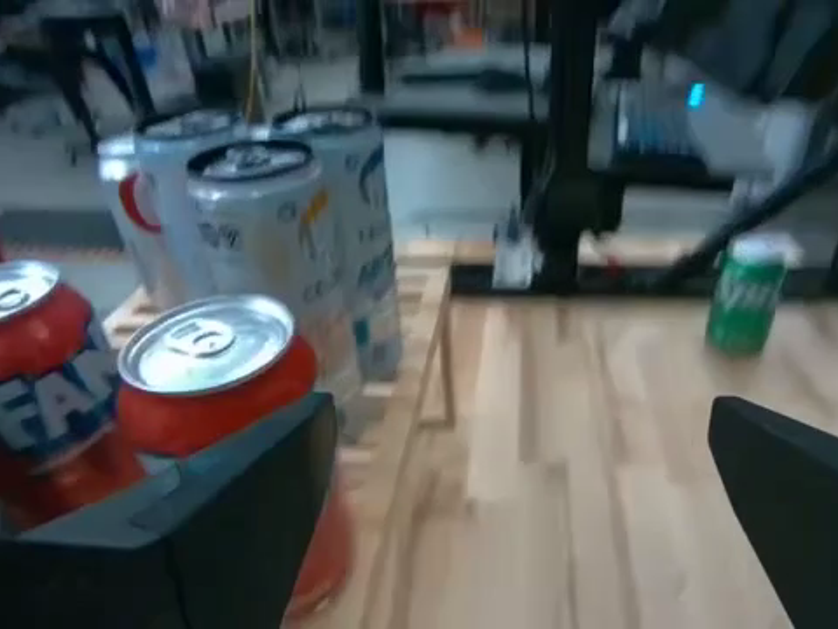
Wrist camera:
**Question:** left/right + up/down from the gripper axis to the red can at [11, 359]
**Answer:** 17.5 centimeters to the left; 2.6 centimeters down

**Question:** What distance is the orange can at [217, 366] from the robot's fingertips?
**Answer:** 10.9 centimeters

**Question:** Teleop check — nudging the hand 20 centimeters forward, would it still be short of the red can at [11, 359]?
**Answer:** nope

